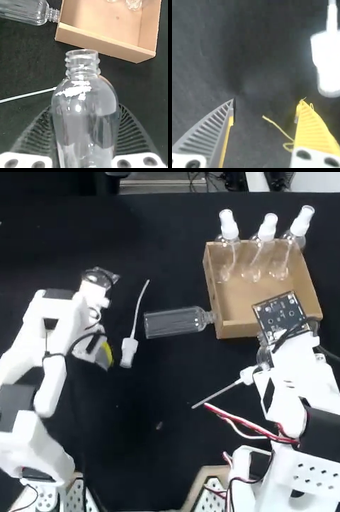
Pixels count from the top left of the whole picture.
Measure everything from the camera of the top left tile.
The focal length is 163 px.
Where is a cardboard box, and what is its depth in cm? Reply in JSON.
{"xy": [103, 42], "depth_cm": 22.7}
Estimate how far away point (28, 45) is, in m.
0.24
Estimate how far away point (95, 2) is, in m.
0.28
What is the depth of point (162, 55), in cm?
31.4
